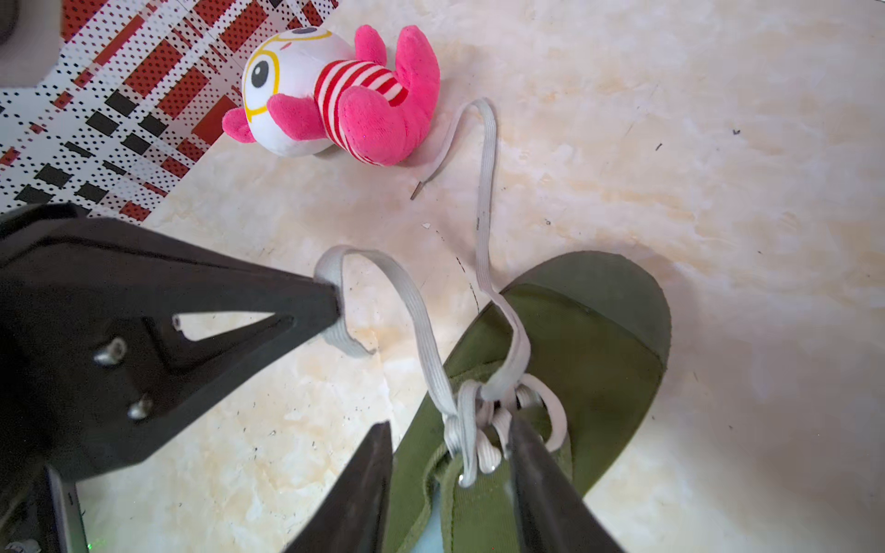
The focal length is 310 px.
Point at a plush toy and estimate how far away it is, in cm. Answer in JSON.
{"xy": [324, 95], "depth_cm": 25.4}
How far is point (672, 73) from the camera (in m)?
0.249
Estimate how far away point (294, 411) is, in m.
0.253
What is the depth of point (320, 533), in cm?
5.8
